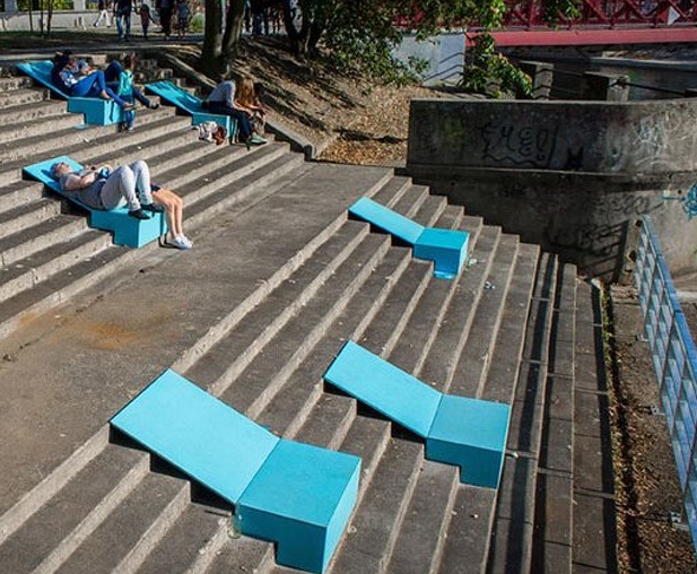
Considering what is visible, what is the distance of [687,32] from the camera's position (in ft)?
99.0

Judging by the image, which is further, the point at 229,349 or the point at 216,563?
the point at 229,349

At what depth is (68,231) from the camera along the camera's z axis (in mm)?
8703

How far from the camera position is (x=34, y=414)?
221 inches

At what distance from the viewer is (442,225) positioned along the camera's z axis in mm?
12898

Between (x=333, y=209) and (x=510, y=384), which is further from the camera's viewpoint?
(x=333, y=209)

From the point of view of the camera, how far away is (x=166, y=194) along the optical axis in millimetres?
9316

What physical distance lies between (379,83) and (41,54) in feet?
33.2

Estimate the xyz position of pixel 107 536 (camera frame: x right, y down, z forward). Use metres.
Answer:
(-1.38, 1.42, 4.89)

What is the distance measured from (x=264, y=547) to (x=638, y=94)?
43.1m

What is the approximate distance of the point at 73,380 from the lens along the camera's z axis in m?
6.12

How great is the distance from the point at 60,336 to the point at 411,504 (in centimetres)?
306

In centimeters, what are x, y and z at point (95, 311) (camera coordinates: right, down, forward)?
(-217, 21, 737)

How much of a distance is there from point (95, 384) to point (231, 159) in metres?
7.38

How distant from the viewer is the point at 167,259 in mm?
8838

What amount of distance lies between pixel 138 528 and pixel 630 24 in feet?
97.6

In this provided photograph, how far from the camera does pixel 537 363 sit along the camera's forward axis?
9580 mm

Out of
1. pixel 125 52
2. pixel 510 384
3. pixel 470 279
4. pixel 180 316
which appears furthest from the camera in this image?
pixel 125 52

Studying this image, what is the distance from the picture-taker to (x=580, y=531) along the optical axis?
6942mm

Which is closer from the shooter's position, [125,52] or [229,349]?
[229,349]

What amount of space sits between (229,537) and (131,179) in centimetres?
464

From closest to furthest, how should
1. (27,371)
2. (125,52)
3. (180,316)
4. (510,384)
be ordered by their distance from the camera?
1. (27,371)
2. (180,316)
3. (510,384)
4. (125,52)

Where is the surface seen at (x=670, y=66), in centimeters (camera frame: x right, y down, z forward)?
(2215, -1519, 5950)
